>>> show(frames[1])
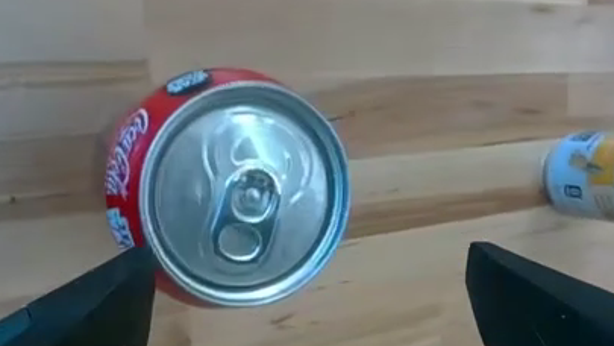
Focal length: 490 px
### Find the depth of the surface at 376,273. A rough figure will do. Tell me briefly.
The camera depth at the surface at 376,273 is 28 cm.

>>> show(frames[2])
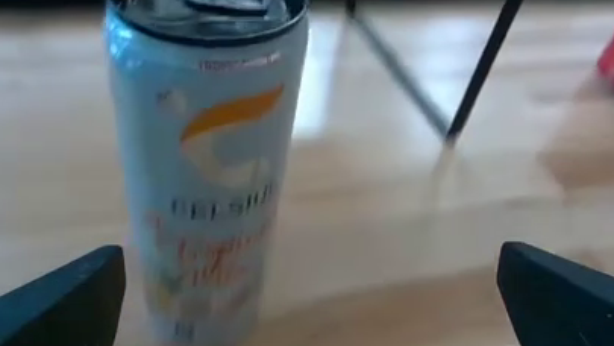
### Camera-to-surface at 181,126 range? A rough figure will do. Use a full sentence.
The z-distance from the camera to the surface at 181,126 is 13 cm.

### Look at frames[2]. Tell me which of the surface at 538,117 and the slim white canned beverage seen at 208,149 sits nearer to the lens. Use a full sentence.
Between the surface at 538,117 and the slim white canned beverage seen at 208,149, the one that comes first in depth is the slim white canned beverage seen at 208,149.

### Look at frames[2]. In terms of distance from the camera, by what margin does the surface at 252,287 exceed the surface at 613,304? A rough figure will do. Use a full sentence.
The surface at 252,287 is more remote from the camera than the surface at 613,304 by 12 cm.

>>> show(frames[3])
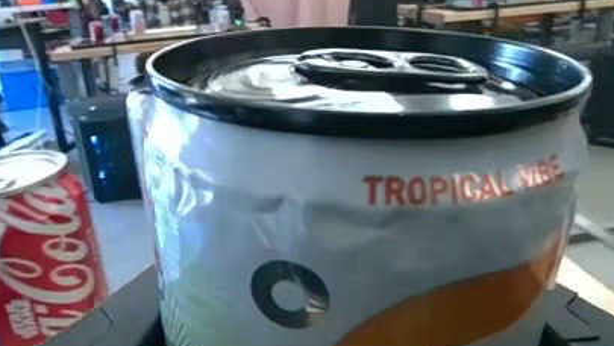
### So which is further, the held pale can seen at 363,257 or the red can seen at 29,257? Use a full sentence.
Depth comparison of the held pale can seen at 363,257 and the red can seen at 29,257: the farther is the red can.

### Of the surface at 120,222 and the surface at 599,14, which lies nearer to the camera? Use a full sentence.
In the depth comparison of the surface at 120,222 and the surface at 599,14, the closer one is the surface at 120,222.

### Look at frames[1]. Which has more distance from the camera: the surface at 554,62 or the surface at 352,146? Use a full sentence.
Of the two, the surface at 352,146 and the surface at 554,62, the farther is the surface at 554,62.

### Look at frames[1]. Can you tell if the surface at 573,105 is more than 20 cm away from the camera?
yes

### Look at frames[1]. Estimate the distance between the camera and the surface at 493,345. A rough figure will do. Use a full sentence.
As far as I can tell, the surface at 493,345 is 10 cm from the camera.

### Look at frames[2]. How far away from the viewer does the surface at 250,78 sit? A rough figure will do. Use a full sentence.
In camera coordinates, the surface at 250,78 has a depth of 12 cm.

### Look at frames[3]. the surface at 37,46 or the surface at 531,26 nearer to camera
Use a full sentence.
Between the surface at 37,46 and the surface at 531,26, the one more in the foreground is the surface at 37,46.

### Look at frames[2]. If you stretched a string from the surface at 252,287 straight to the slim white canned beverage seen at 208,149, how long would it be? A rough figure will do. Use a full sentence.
The real-world distance between the surface at 252,287 and the slim white canned beverage seen at 208,149 is approximately 8 cm.

